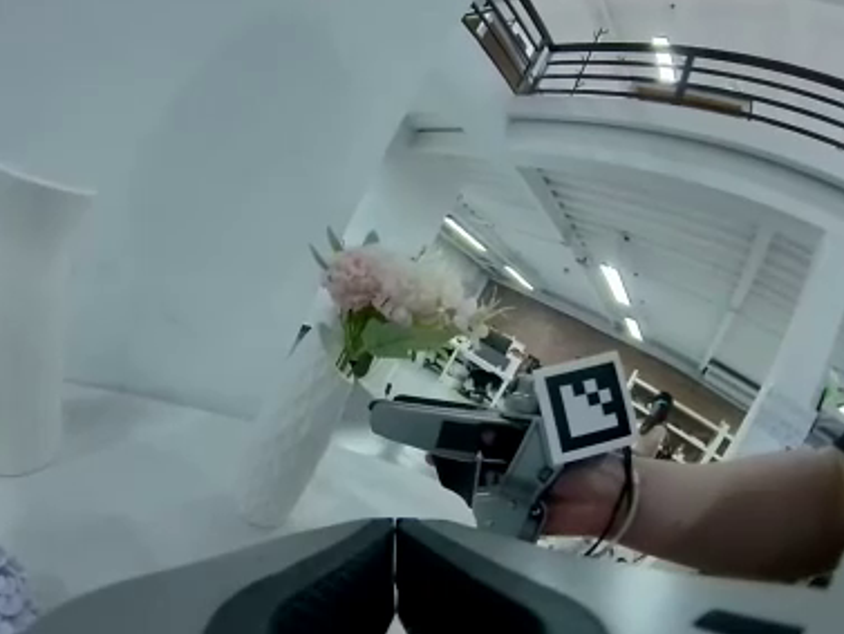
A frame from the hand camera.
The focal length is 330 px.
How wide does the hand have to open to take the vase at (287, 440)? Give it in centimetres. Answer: 7
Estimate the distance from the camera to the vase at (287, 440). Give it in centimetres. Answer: 28
